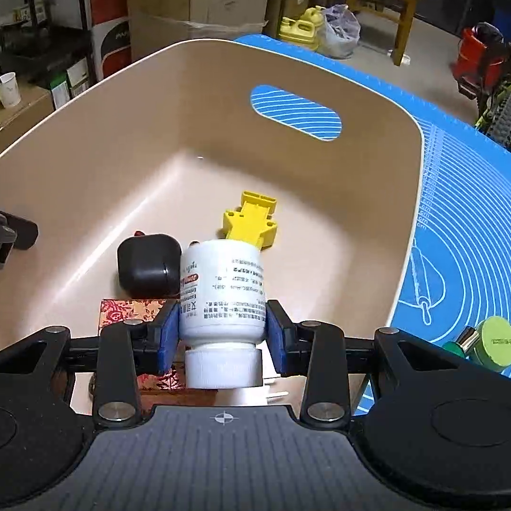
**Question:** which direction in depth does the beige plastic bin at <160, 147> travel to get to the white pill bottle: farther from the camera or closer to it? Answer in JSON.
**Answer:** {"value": "closer"}

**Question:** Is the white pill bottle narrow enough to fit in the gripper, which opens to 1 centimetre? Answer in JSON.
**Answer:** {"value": false}

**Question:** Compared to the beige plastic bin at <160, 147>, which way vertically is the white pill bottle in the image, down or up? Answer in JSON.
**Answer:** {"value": "down"}

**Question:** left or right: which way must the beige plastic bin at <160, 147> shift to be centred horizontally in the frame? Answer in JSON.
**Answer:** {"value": "right"}

